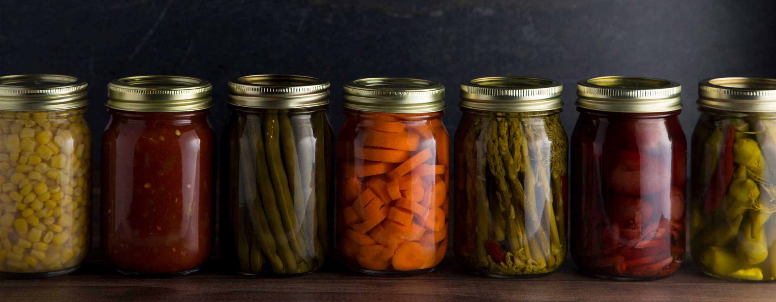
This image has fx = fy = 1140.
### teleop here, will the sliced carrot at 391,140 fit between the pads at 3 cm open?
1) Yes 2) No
1

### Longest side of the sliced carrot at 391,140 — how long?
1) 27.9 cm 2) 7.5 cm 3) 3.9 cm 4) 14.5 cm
3

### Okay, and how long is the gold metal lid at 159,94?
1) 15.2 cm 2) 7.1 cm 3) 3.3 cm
2

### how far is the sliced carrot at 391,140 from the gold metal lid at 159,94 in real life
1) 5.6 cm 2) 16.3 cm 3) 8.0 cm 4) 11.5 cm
2

